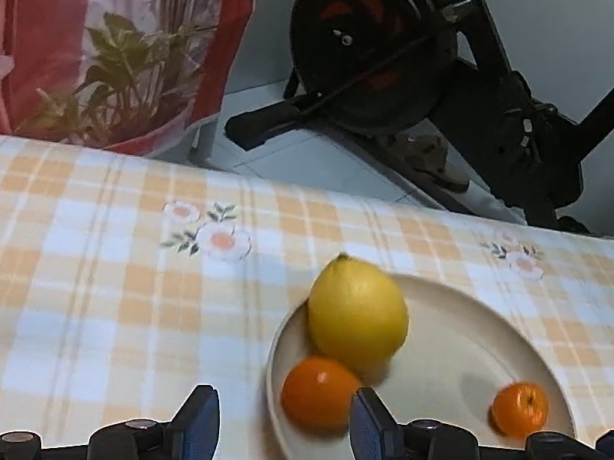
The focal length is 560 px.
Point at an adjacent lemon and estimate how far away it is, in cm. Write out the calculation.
Location: (357, 305)
Endpoints: (311, 288), (404, 341)
Span in the image = √((404 − 311)² + (341 − 288)²) = 107 px
True span ≈ 6.0 cm
Depth = focal length × true span ÷ span in the image = 560 × 6.0 ÷ 107 = 31.4 cm
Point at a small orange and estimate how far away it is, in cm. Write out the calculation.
Location: (320, 387)
Endpoints: (307, 427), (330, 359)
Span in the image = √((330 − 307)² + (427 − 359)²) = 72 px
True span ≈ 3.7 cm
Depth = focal length × true span ÷ span in the image = 560 × 3.7 ÷ 72 = 28.8 cm
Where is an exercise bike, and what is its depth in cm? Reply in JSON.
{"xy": [377, 28], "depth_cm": 123.0}
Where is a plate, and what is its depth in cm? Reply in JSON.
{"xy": [462, 350], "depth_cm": 35.6}
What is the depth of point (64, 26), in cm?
61.2
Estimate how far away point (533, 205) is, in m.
1.195
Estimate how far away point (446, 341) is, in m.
0.357
